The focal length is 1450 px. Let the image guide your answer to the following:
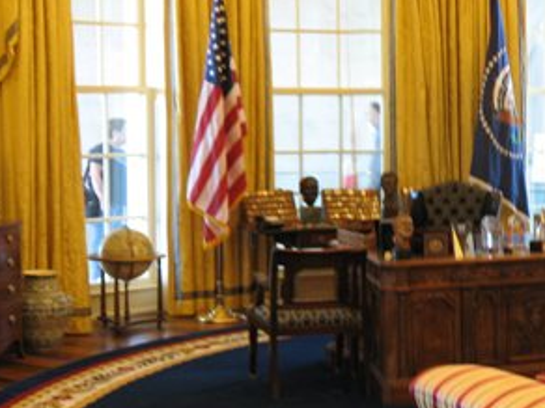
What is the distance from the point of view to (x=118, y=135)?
32.5 ft

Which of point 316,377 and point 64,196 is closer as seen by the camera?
point 316,377

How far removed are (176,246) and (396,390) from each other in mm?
3169

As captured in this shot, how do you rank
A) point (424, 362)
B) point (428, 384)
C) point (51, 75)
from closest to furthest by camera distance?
point (428, 384), point (424, 362), point (51, 75)

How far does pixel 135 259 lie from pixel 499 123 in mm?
2633

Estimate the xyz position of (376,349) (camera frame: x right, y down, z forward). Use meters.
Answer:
(0.51, 0.72, 7.24)

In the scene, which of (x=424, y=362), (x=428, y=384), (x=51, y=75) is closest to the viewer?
(x=428, y=384)

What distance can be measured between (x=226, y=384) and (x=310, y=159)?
307 cm

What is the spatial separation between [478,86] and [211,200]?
2.20 m

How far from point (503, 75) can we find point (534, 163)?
113cm

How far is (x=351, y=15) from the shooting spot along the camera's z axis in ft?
34.0

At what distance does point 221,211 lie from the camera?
9.41 metres

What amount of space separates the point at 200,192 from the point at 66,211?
0.83 m

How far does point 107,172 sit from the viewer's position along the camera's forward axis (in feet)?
32.4

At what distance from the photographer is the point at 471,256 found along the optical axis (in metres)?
7.15

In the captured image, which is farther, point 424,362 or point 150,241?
point 150,241

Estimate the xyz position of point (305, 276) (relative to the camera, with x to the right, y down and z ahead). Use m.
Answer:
(0.22, 0.49, 9.84)

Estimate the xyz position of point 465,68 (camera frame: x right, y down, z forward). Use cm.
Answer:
(136, -97, 1024)

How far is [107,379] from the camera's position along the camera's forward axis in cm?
781

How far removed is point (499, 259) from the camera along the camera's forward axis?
7107 mm

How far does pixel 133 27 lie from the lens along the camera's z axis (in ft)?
32.5

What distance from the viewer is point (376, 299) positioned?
284 inches

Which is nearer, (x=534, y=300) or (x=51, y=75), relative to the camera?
(x=534, y=300)
